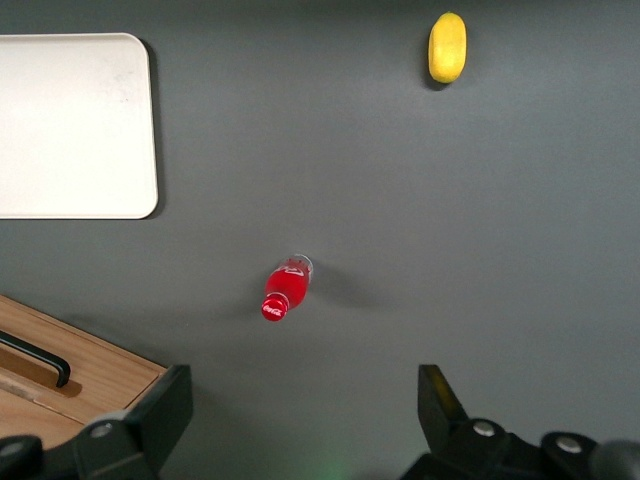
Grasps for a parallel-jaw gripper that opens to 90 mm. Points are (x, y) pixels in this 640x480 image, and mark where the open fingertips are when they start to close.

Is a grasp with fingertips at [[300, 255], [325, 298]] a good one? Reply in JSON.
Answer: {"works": false, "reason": "misses"}

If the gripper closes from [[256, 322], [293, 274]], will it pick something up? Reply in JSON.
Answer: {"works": true}

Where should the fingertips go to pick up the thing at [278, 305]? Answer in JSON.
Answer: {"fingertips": [[265, 279], [289, 323]]}

